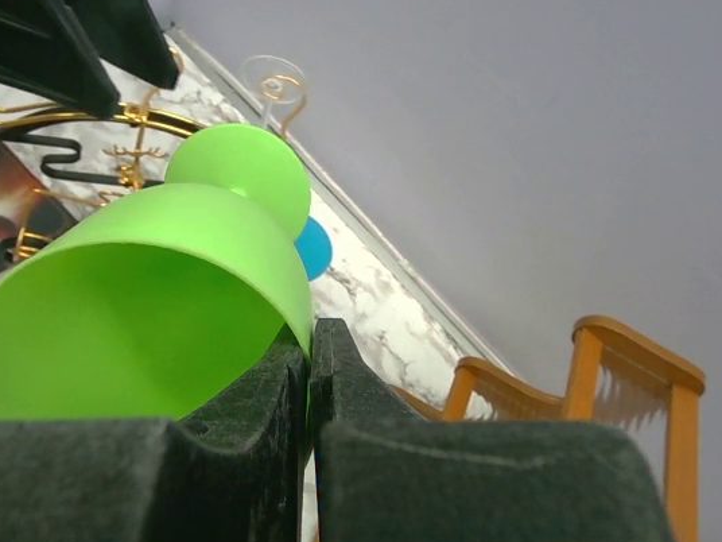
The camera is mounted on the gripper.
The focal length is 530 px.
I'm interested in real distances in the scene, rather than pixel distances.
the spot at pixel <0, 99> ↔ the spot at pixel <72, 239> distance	79.5 centimeters.
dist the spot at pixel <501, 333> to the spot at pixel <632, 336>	32.5 centimeters.
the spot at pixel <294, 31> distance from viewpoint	75.0 centimeters.
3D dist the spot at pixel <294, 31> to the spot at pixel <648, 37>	47.2 centimeters.
